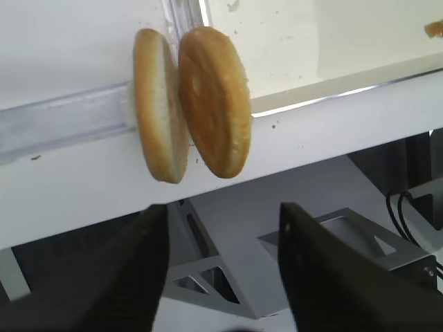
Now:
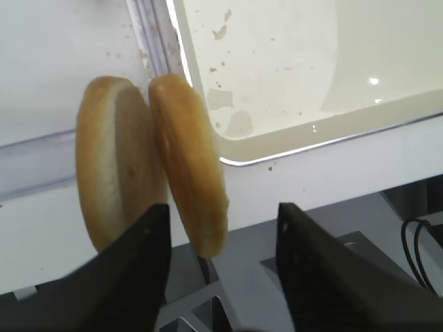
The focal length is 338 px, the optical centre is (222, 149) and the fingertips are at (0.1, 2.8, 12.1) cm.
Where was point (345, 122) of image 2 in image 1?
[337, 83]
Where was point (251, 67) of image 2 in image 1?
[259, 36]
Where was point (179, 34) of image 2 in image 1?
[202, 3]
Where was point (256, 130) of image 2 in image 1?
[263, 91]
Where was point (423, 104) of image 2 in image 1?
[400, 68]
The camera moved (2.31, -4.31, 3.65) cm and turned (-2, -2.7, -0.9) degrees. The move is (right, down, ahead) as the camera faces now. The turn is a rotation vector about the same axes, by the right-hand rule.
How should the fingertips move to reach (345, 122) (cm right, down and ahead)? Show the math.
Match in image 1: (337, 83)
Lens distortion: small
Corrected for the turn = (337, 83) rotated by (2, 2.7, 0.9) degrees = (357, 71)
Shift in y = 71 - 122 = -51 px
Pixels from centre = 71 - 149 = -78 px
Depth = (focal length * move down - pixels from centre * move ahead) / shift = (338 * (-4.31) - (-78) * 3.65) / (-51) = (-1456.78 - (-284.7)) / (-51) = -1172.08 / (-51) = 23.0 cm
Right of the camera = (x - centre x) * depth / focal length = (345 - 222) * 23.0 / 338 = 8.4 cm
Down from the camera = (y - centre y) * depth / focal length = (122 - 149) * 23.0 / 338 = -1.8 cm
Offset = (right, down, depth) - fingertips = (8.4, -1.8, 23.0) - (0.1, 2.8, 12.1) = (8.3, -4.6, 10.9) cm
If I closed now, would that point be between the fingertips? no
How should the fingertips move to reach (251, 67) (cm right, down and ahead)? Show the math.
Match in image 1: (259, 36)
Lens distortion: small
Corrected for the turn = (259, 36) rotated by (2, 2.7, 0.9) degrees = (278, 23)
Shift in y = 23 - 67 = -44 px
Pixels from centre = 23 - 149 = -126 px
Depth = (focal length * move down - pixels from centre * move ahead) / shift = (338 * (-4.31) - (-126) * 3.65) / (-44) = (-1456.78 - (-459.9)) / (-44) = -996.88 / (-44) = 22.7 cm
Right of the camera = (x - centre x) * depth / focal length = (251 - 222) * 22.7 / 338 = 1.9 cm
Down from the camera = (y - centre y) * depth / focal length = (67 - 149) * 22.7 / 338 = -5.5 cm
Offset = (right, down, depth) - fingertips = (1.9, -5.5, 22.7) - (0.1, 2.8, 12.1) = (1.8, -8.3, 10.6) cm
If I closed now, would that point be between the fingertips? no
